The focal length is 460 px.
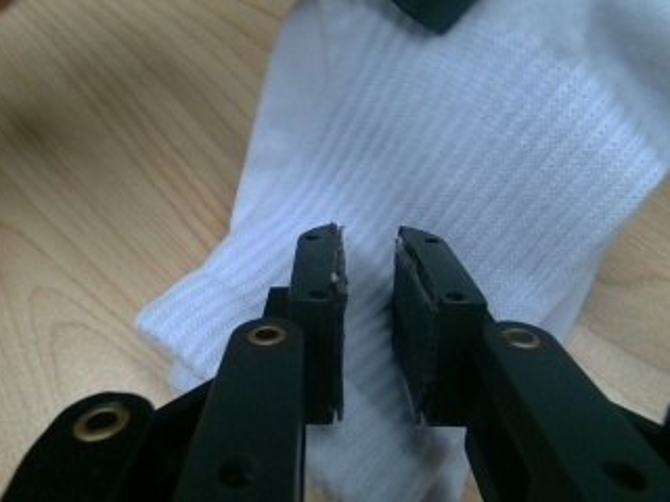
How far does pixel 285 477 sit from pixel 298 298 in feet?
0.104

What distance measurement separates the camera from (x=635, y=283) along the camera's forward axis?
122 millimetres

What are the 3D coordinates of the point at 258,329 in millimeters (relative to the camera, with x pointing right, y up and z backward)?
(-12, -12, -70)

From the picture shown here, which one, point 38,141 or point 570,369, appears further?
point 38,141

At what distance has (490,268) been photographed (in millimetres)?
101

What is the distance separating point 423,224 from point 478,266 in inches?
0.62

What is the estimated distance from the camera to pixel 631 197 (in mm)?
105

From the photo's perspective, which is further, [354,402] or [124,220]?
[124,220]

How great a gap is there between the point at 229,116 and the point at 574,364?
13.5 centimetres

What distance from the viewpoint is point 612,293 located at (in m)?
0.121

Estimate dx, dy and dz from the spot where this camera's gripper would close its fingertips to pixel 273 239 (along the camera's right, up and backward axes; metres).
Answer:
(-0.023, 0.009, -0.003)

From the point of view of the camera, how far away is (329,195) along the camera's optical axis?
121 millimetres

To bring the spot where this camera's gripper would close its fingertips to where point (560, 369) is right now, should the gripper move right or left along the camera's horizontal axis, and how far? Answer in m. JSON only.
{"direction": "right", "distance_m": 0.023}

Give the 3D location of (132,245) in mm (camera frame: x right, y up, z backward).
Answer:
(-61, 2, -137)

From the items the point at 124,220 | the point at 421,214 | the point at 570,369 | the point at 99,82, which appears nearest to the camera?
the point at 570,369

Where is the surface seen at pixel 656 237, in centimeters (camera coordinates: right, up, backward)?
(9.0, 0.4, -12.8)

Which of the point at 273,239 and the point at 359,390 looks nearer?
the point at 359,390

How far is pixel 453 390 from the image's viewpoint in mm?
75

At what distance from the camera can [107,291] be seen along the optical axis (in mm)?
130

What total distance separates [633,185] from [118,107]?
0.538ft

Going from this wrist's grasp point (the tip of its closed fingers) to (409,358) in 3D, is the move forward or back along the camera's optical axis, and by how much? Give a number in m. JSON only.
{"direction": "back", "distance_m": 0.026}

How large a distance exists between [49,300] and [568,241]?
0.452 feet

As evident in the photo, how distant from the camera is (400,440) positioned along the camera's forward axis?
87 millimetres

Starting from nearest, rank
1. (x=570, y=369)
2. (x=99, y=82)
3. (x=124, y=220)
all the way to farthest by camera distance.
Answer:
(x=570, y=369) < (x=124, y=220) < (x=99, y=82)

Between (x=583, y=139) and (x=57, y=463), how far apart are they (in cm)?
11.5

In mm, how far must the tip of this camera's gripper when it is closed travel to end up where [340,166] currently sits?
31

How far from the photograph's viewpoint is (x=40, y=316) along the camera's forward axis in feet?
0.421
